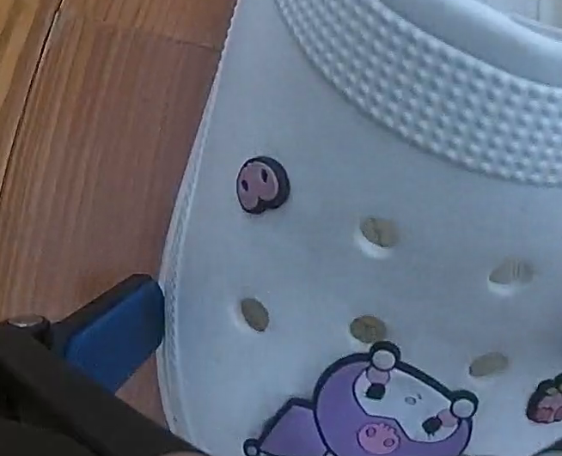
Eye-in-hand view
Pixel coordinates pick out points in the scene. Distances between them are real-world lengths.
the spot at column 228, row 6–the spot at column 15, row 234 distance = 10 centimeters.
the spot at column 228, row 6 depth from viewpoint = 20 centimeters.
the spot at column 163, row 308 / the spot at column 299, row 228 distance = 4 centimeters.
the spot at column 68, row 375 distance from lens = 8 centimeters.
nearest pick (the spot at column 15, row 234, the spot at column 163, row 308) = The spot at column 163, row 308.
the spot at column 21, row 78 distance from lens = 19 centimeters.
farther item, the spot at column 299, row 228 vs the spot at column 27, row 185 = The spot at column 27, row 185.
